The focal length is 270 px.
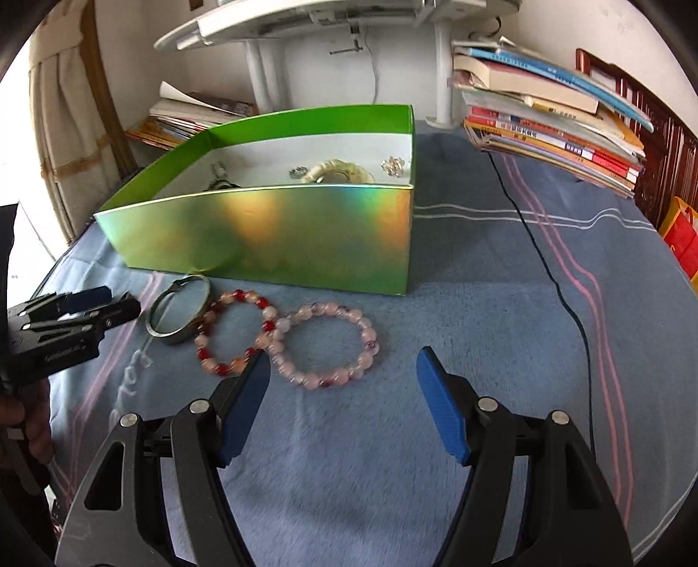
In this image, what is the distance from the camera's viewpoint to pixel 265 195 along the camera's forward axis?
12.2 centimetres

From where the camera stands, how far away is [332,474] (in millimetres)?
98

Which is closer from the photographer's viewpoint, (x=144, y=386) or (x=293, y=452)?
(x=293, y=452)

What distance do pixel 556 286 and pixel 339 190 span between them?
6.47 inches

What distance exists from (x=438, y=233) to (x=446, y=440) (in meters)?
0.160

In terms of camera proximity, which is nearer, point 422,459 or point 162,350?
point 422,459

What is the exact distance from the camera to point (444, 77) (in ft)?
1.109

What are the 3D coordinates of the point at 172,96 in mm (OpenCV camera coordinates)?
(-307, -334, 315)

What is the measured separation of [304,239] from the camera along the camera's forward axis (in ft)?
0.459

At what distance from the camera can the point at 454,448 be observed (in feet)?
0.209

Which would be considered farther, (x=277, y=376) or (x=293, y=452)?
(x=277, y=376)

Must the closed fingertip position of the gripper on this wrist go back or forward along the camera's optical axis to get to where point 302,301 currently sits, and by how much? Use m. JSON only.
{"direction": "forward", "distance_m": 0.037}

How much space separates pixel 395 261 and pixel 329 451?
0.100 meters

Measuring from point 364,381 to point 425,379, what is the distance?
0.038m

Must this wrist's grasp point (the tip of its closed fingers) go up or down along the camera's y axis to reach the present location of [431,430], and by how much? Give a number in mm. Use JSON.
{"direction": "down", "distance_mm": 32}

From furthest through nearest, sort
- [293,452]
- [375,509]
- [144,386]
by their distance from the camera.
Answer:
[144,386] > [293,452] > [375,509]

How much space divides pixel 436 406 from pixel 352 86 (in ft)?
1.872

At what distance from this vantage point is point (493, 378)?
119 millimetres

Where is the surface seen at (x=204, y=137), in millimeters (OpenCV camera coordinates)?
(-193, -201, 293)

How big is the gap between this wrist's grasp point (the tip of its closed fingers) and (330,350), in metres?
0.016

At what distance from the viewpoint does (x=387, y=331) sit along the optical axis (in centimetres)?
14.7

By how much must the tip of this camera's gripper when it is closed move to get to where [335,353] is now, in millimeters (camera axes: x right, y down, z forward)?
(-6, 1, 11)

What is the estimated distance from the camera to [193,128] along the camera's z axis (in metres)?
0.390

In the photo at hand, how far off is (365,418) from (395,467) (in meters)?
0.028

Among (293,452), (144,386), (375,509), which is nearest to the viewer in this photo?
(375,509)

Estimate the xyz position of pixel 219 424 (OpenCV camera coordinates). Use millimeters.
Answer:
(-37, 41, 64)

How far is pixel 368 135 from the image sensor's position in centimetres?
27.2
